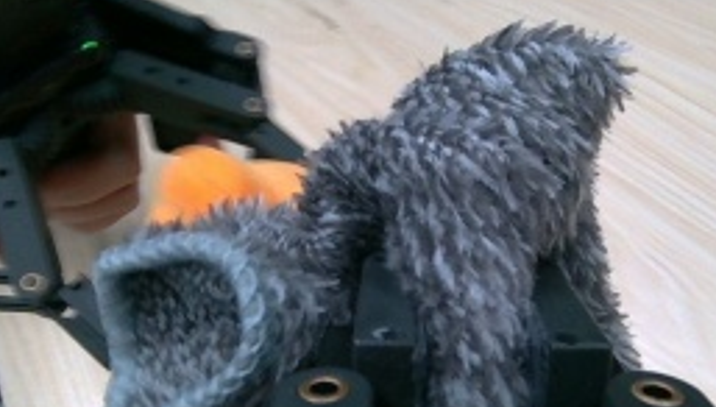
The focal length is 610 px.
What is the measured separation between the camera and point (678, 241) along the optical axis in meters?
0.260

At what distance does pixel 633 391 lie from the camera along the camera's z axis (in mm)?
67

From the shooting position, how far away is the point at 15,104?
0.181 metres

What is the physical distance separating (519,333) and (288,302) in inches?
1.34

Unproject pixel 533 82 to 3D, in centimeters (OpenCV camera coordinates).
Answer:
(2.6, -1.8, 8.9)

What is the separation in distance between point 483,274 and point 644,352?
17.9 centimetres

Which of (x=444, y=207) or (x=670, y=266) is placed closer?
(x=444, y=207)

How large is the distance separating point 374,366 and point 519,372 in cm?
1.9

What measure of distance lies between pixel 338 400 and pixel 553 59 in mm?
58

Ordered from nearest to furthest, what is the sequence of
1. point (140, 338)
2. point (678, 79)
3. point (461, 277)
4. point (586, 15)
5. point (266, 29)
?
point (461, 277) < point (140, 338) < point (678, 79) < point (586, 15) < point (266, 29)

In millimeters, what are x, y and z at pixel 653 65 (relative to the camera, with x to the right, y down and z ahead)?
(178, -83, 359)

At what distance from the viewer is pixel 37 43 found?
0.614 ft

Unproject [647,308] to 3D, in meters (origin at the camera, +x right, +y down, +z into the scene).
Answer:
(0.118, 0.043, 0.237)

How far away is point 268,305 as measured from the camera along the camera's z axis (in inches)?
3.49

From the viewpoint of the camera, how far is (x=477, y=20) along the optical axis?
425 millimetres

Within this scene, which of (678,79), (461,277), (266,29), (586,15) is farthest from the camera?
(266,29)

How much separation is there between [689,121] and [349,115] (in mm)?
188

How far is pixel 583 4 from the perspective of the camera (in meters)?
0.423

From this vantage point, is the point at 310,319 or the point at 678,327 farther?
the point at 678,327

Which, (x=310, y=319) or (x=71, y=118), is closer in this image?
(x=310, y=319)

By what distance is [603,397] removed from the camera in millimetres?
69

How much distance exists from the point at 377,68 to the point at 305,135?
3.00 inches

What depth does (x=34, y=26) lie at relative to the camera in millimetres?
182
